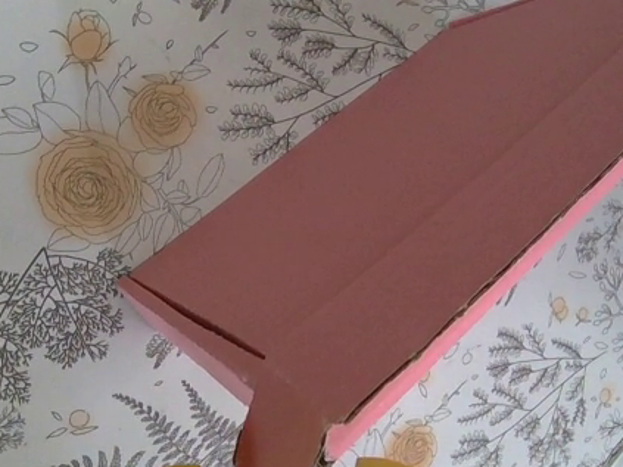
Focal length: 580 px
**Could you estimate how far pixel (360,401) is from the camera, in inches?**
Roughly 3.6 inches.

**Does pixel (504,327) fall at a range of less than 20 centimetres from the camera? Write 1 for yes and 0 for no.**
0

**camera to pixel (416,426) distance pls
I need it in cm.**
I'd say 28.6 centimetres.

